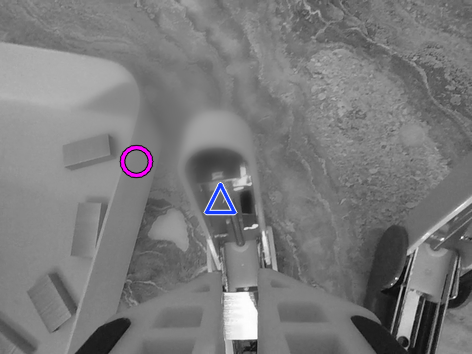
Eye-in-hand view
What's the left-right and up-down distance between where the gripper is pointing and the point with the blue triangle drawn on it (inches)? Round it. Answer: left: 0, up: 1
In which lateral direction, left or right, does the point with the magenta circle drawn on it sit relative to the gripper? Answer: left
